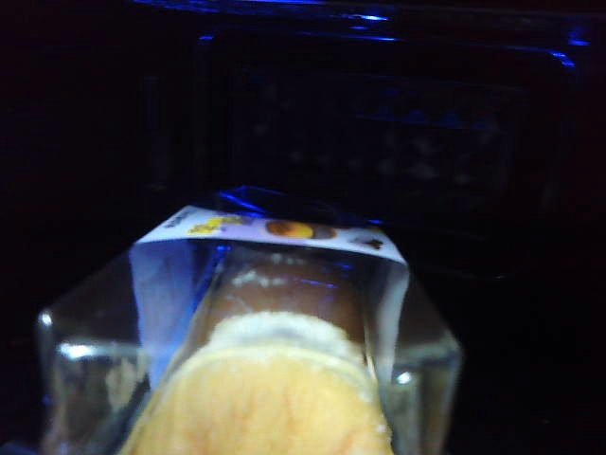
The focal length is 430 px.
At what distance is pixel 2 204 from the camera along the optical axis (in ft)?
0.800
